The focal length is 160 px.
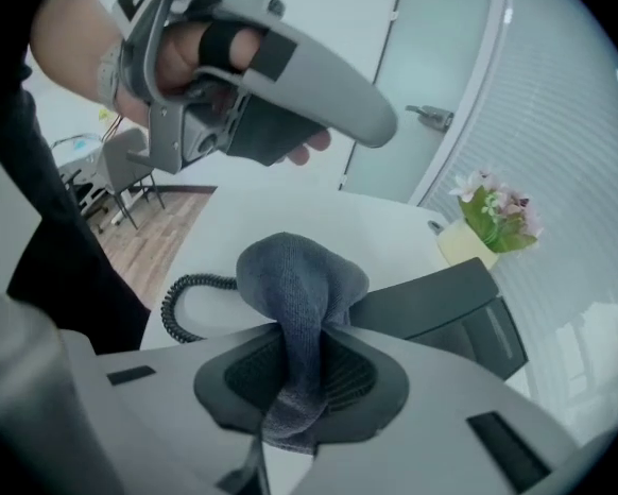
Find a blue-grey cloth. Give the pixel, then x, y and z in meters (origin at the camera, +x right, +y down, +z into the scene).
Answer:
(304, 276), at (-0.003, 0.018, 0.097)

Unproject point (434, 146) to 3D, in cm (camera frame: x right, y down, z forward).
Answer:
(46.2, -36.3, 43.8)

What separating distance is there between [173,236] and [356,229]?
1.511m

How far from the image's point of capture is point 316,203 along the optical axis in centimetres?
30.0

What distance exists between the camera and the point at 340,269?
0.110m

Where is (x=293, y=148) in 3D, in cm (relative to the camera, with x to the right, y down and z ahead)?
(-1.1, -7.1, 10.3)

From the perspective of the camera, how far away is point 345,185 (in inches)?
55.54

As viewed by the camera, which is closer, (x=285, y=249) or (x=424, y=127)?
(x=285, y=249)

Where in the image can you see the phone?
[441,309]

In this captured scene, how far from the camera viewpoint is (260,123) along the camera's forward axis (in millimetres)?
92

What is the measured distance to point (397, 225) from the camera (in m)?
0.309

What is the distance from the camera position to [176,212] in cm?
130.2

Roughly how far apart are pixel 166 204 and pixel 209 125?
200.3 centimetres

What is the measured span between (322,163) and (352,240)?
4.275 feet

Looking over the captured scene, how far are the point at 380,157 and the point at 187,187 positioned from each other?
1.903 meters

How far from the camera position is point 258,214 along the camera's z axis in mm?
249

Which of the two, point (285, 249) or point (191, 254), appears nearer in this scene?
point (285, 249)

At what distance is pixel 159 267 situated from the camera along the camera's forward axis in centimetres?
92.7

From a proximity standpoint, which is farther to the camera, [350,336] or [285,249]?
[285,249]
